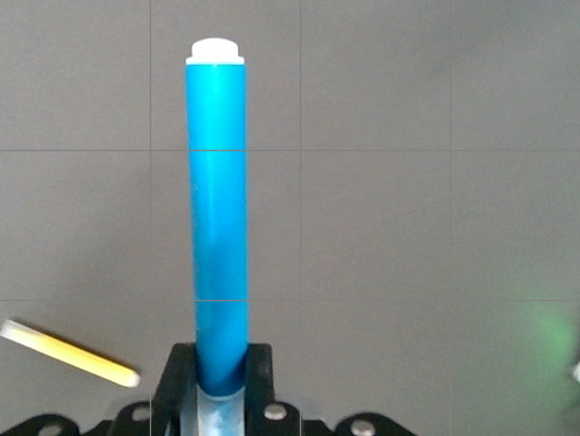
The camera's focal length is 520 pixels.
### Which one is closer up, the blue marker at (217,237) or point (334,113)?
The blue marker at (217,237) is closer.

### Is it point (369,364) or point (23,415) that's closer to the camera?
The closer one is point (23,415).

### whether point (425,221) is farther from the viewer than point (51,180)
Yes

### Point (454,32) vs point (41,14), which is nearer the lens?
That would be point (41,14).

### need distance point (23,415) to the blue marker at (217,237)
It's about 47.2 centimeters.

